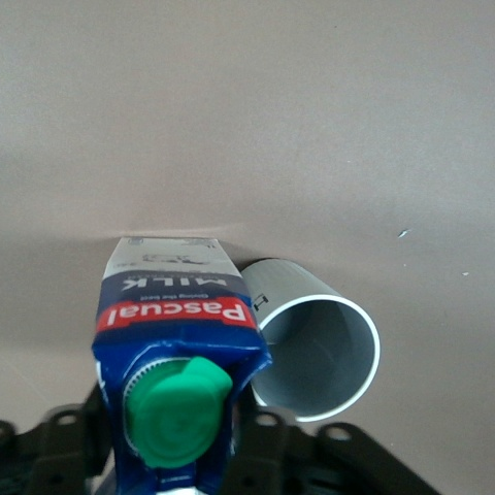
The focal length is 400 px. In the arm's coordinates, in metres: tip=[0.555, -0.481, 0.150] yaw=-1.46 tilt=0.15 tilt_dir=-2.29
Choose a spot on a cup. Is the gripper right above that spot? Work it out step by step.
Cup: pixel (318, 352)
Where the gripper would land: (176, 403)
Error right in the picture ≈ 0.107 m
Error up in the picture ≈ -0.039 m (measured in the arm's xy plane; from this camera angle, the point appears above the landing spot)
Picture right, in the arm's axes = (cos(yaw), sin(yaw)) = (cos(-1.46), sin(-1.46)) = (0.111, -0.994)
Picture up, in the arm's axes = (-sin(yaw), cos(yaw)) = (0.994, 0.111)
Move = error right × picture right + error up × picture up = 0.107 × (0.111, -0.994) + (-0.039) × (0.994, 0.111) = (-0.027, -0.111) m
New position = tip + move = (0.555, -0.481) + (-0.027, -0.111) = (0.528, -0.592) m
Length of the move = √((-0.027)² + (-0.111)²) = 0.114 m
Lined up (within 0.02 m)? 0.114 ≥ 0.02, so no
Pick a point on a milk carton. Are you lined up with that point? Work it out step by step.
Milk carton: pixel (173, 309)
Where the gripper would land: (176, 403)
Error right in the picture ≈ 0.000 m
Error up in the picture ≈ 0.045 m
Picture right, in the arm's axes = (cos(yaw), sin(yaw)) = (cos(-1.46), sin(-1.46)) = (0.111, -0.994)
Picture up, in the arm's axes = (-sin(yaw), cos(yaw)) = (0.994, 0.111)
Move = error right × picture right + error up × picture up = 0.000 × (0.111, -0.994) + 0.045 × (0.994, 0.111) = (0.045, 0.005) m
New position = tip + move = (0.555, -0.481) + (0.045, 0.005) = (0.600, -0.476) m
Length of the move = √(0.045² + 0.005²) = 0.045 m
Lined up (within 0.02 m)? 0.045 ≥ 0.02, so no
